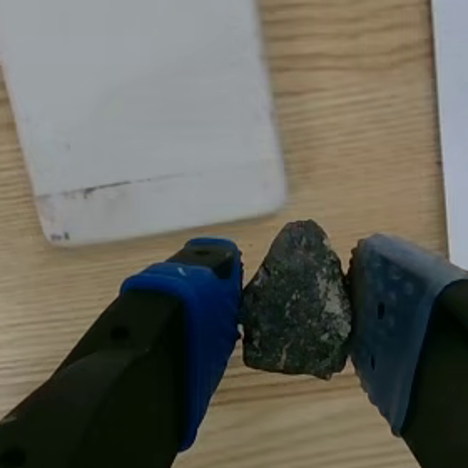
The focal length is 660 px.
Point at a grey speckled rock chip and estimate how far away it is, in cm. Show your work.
Location: (295, 301)
Edges: (290, 373), (306, 221)
Span in the image = √((306 - 290)² + (373 - 221)²) = 153 px
Physical span ≈ 3.1 cm
Distance = focal length · physical span / span in the image = 660 · 3.1 / 153 = 13.4 cm
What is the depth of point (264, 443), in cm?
19.5
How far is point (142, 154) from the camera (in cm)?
15.7
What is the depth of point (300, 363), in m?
0.132
